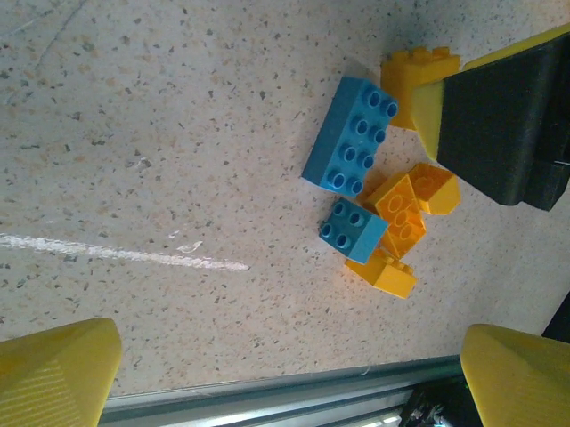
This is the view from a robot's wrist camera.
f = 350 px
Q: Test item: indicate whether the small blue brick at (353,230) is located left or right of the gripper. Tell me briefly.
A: Relative to my fingers, the small blue brick at (353,230) is on my right.
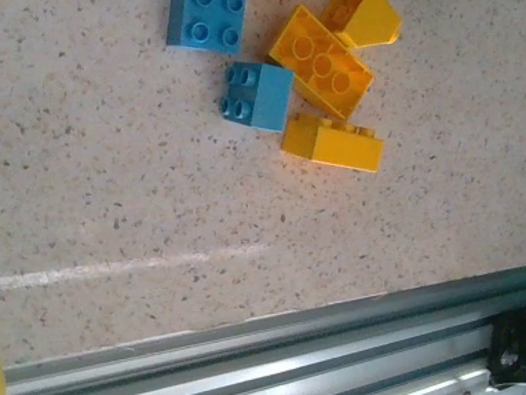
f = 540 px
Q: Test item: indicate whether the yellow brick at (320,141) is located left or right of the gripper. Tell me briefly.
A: Relative to my fingers, the yellow brick at (320,141) is on my right.
